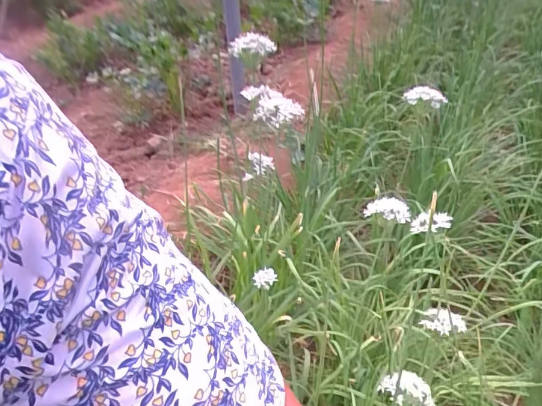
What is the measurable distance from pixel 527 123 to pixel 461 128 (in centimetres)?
29.6

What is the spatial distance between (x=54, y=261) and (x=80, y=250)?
0.012m

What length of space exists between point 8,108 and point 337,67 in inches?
52.58

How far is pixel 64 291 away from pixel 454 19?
6.148ft

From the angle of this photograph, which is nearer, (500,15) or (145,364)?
(145,364)

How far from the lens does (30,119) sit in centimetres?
18.6

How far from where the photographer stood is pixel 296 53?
1626 millimetres

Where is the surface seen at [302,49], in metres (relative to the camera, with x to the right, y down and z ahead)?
(0.117, -0.577, 1.583)

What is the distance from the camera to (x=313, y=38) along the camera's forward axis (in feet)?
4.982

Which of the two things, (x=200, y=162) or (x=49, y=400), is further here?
(x=200, y=162)

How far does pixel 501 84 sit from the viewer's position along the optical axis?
118.9cm

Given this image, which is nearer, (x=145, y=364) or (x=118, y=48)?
(x=145, y=364)

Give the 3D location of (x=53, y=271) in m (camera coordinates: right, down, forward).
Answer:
(-0.093, 0.029, 0.180)

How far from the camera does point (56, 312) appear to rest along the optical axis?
177mm

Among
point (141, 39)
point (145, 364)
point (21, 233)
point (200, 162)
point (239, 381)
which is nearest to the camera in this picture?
point (21, 233)

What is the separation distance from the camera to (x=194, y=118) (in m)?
1.377

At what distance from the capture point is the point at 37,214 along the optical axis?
0.571ft

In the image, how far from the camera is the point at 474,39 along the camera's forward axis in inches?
60.08

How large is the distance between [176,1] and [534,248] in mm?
1628

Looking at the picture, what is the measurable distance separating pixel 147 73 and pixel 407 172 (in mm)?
911

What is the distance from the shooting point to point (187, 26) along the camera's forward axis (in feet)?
5.478

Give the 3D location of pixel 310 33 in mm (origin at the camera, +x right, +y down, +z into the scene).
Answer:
(139, -594, 1473)

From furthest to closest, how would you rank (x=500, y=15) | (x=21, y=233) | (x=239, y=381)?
(x=500, y=15)
(x=239, y=381)
(x=21, y=233)
